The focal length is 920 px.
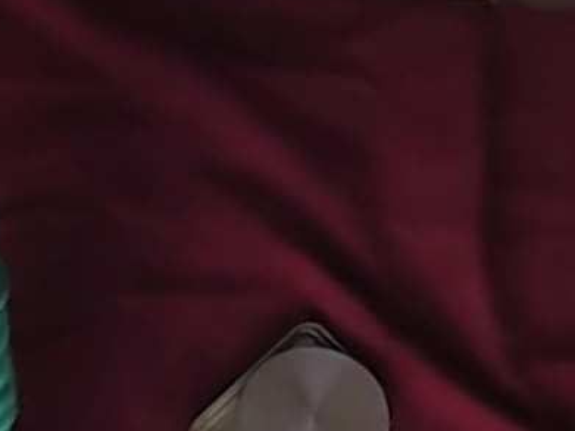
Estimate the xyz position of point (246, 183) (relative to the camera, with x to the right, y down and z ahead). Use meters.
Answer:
(-0.025, -0.019, 0.543)

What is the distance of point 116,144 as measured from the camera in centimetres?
54.8

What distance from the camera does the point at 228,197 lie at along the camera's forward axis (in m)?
0.54

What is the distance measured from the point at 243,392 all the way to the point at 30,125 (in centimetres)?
20.9

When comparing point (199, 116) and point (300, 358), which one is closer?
point (300, 358)

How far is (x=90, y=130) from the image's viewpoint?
55.3cm

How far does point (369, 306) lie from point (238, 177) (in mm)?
107

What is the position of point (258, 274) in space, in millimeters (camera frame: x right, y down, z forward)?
(-17, 33, 522)

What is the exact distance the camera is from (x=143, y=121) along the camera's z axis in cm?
55.4

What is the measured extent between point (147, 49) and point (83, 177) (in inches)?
3.64

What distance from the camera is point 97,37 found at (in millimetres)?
567

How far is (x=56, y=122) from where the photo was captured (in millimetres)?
554

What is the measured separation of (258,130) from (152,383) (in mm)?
162

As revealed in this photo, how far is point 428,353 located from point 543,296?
0.09 meters

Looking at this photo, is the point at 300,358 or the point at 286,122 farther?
the point at 286,122

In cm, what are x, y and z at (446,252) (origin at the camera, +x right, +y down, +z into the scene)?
(9.2, 2.1, 53.8)

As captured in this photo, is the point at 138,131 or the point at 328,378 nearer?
the point at 328,378

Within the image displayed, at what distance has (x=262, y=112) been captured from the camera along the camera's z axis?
560 mm

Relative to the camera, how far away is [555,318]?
1.796 feet

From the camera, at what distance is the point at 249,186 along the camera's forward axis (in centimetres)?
54.2

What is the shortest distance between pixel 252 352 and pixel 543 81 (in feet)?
0.82
